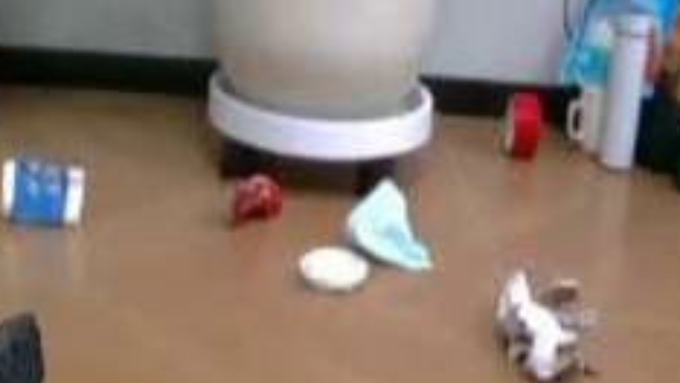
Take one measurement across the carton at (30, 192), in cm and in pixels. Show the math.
Physical size ≈ 11.5 cm
Edges: (1, 192), (82, 192)
Apparent size = 82 - 1 = 81 px
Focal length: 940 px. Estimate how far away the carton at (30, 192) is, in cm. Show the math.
Depth = focal length * physical size / apparent size = 940 * 11.5 / 81 = 133.5 cm
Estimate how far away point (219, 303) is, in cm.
119.9
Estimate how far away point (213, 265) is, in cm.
128.8
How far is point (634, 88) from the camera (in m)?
1.731
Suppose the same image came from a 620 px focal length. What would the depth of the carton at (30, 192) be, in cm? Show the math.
Depth = focal length * physical size / apparent size = 620 * 11.5 / 81 = 88.0 cm
